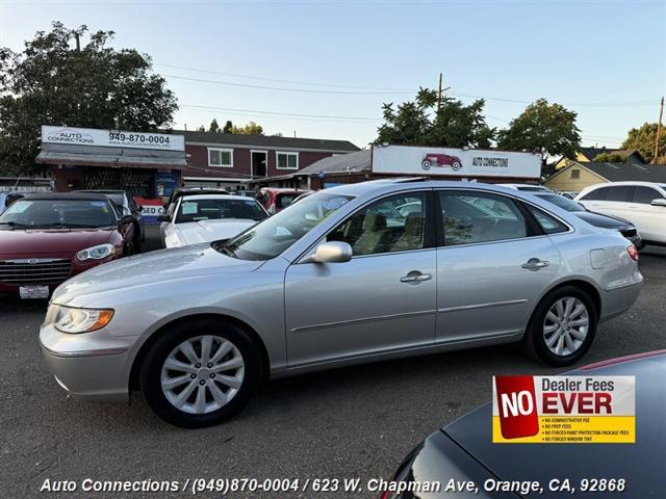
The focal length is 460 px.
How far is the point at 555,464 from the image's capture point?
4.65 ft

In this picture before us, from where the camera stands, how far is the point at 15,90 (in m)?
28.9

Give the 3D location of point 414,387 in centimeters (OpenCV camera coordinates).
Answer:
(65, 110, 365)

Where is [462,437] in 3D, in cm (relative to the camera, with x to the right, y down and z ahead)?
(46, 67, 163)

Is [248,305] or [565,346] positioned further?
[565,346]

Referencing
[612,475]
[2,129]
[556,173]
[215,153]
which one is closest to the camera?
[612,475]

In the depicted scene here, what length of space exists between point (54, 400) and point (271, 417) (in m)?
1.68

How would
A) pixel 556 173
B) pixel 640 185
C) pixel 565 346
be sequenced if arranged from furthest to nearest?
pixel 556 173 → pixel 640 185 → pixel 565 346

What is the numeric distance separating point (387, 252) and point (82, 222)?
528 cm

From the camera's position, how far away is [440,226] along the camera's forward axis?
3.65m

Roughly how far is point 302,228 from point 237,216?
4.86 metres

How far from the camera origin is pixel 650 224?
1064 centimetres

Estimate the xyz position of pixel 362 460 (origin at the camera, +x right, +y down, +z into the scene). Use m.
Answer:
(0.17, 1.24, 2.71)

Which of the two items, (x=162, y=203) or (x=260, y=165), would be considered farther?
(x=260, y=165)

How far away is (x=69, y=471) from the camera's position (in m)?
2.59

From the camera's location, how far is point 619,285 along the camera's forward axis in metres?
4.19

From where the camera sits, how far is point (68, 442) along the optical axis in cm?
289

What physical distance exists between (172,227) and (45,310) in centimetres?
245

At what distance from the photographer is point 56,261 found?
5.51 metres

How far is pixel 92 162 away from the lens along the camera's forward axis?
21.0m

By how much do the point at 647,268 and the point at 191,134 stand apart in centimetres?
3635

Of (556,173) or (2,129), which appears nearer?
(2,129)

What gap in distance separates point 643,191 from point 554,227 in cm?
893
